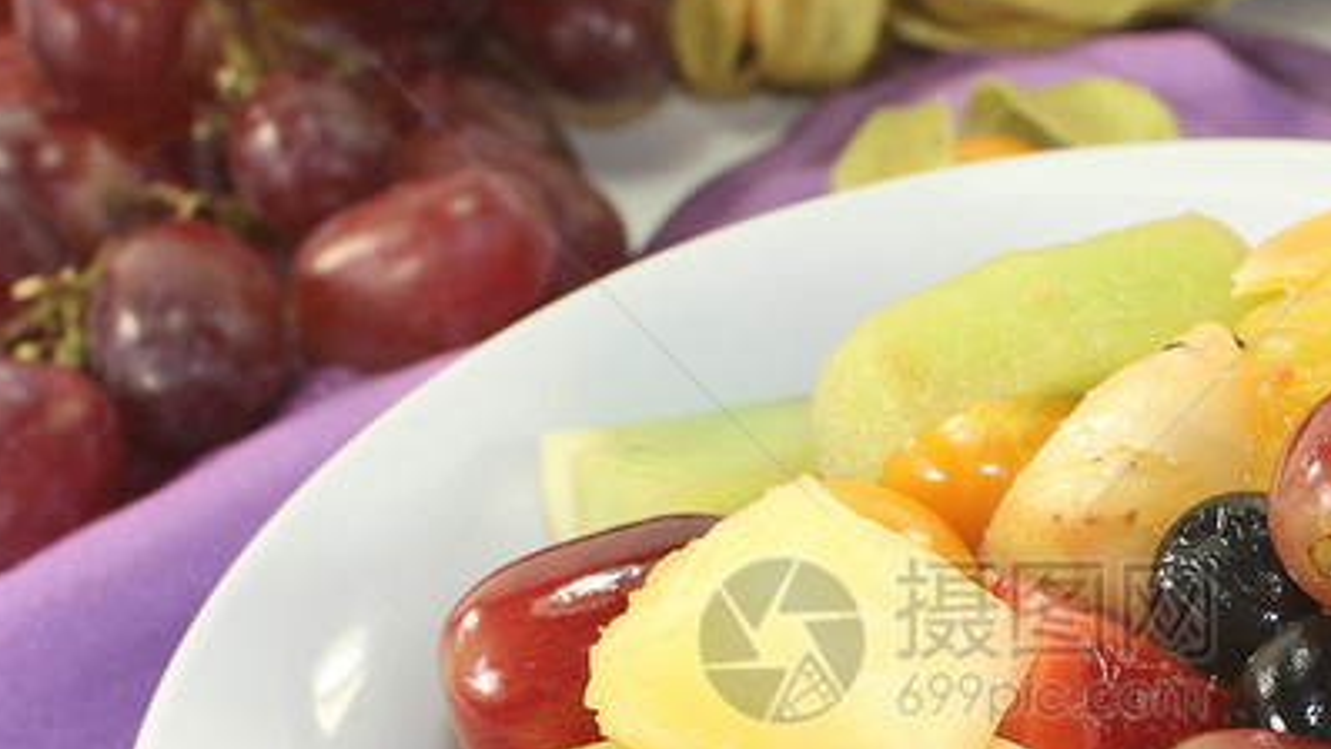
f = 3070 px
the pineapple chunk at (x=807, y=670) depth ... 20 centimetres
